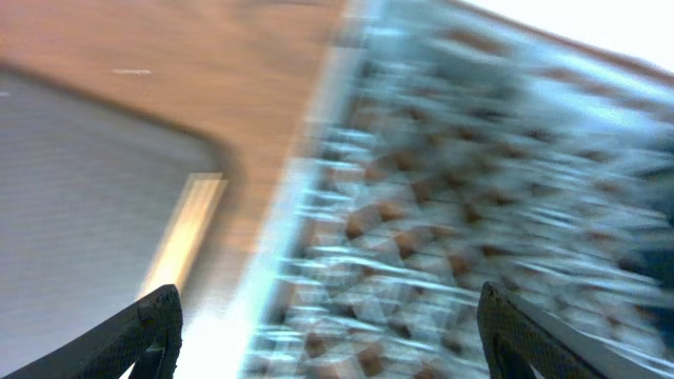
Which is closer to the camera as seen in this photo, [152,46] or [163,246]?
[163,246]

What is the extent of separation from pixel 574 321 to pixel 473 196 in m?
0.153

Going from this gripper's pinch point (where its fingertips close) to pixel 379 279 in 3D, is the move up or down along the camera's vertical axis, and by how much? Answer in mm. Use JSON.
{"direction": "down", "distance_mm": 50}

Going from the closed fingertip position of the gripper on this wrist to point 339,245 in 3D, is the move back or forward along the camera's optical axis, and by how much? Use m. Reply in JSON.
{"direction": "forward", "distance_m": 0.226}

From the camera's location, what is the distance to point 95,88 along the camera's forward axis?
340 mm

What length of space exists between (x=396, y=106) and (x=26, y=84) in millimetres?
364

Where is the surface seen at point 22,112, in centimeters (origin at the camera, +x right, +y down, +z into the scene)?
(-30.1, -7.4, 32.8)

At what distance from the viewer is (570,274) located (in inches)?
12.98

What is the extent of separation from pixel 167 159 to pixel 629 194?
450mm

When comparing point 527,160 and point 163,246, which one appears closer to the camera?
point 163,246

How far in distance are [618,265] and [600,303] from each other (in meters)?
0.041

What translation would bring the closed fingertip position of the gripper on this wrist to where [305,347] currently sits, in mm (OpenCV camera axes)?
(-24, 108, 208)

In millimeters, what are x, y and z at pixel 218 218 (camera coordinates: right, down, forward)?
(-110, 29, 327)

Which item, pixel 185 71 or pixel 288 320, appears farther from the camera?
pixel 185 71

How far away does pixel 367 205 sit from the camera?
1.087ft

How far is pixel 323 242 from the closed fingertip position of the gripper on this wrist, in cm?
22.6

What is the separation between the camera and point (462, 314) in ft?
1.045

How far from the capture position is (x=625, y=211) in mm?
329

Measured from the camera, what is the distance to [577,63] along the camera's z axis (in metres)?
0.294

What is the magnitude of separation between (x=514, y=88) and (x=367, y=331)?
273 mm

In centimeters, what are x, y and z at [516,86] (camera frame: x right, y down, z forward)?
(17.8, -9.8, 33.0)

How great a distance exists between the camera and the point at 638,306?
32.4 centimetres

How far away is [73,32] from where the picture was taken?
0.350m

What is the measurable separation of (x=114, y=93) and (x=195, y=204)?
0.143m

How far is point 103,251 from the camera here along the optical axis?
0.312m
